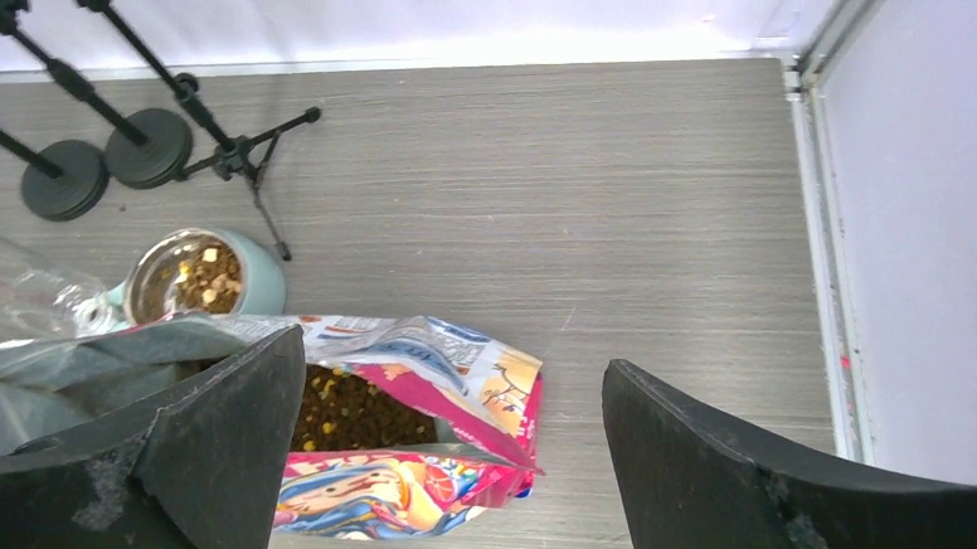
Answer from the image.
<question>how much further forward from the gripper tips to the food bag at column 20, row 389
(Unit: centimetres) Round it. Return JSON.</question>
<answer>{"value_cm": 6}</answer>
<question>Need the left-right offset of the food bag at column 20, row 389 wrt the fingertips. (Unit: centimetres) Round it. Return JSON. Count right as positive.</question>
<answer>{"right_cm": -22}</answer>
